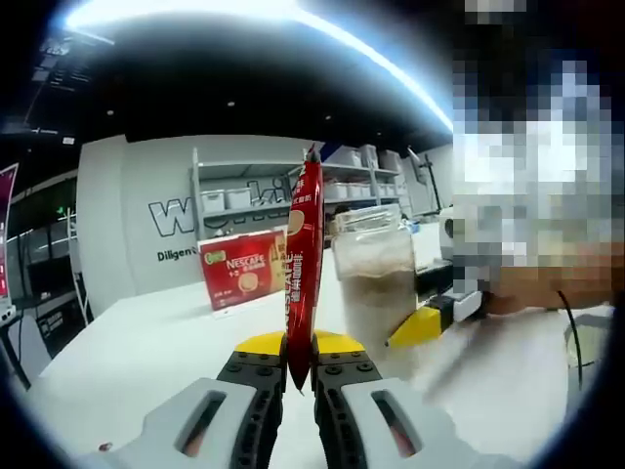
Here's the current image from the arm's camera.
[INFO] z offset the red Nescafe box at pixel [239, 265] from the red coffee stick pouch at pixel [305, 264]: 41.6 cm
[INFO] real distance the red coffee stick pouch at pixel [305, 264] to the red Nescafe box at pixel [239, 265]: 45.3 cm
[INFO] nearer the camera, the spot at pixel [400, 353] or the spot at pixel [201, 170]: the spot at pixel [400, 353]
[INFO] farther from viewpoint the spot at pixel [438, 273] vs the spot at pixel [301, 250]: the spot at pixel [438, 273]
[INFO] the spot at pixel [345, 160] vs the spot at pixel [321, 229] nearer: the spot at pixel [321, 229]
